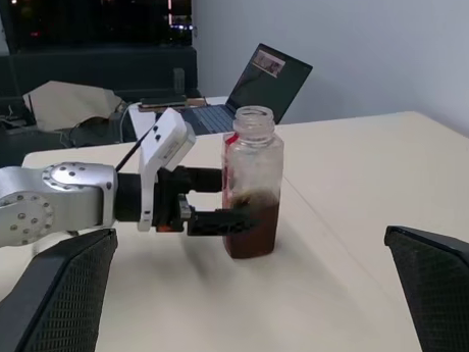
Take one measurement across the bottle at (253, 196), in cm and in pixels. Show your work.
True span ≈ 16.3 cm
Opposite edges: (253, 106), (253, 257)
Span in pixels = 257 - 106 = 151 px
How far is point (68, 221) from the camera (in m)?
0.352
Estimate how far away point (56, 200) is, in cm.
33.6
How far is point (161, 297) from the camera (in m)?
0.391
